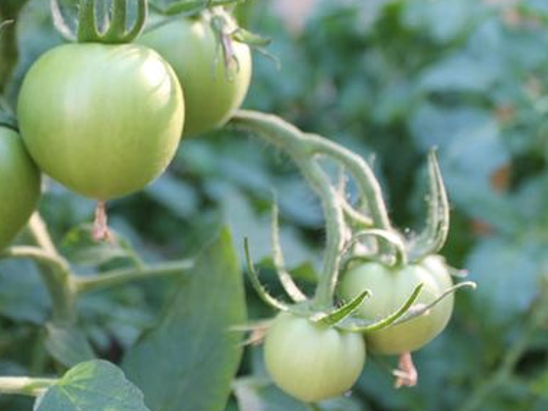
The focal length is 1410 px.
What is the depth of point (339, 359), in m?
0.46
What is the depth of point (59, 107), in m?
0.44
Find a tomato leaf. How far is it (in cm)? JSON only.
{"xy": [195, 348], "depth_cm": 54.2}
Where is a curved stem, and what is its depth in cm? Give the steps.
Pixel: (315, 182)
Edge pixels: (274, 116), (333, 302)
Size in the image = sqrt((333 - 274)^2 + (302 - 116)^2) = 195 px
Real size: about 7.0 cm
Distance = focal length * real size / size in the image = 1410 * 7.0 / 195 = 50.6 cm
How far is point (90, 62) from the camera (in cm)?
43.6
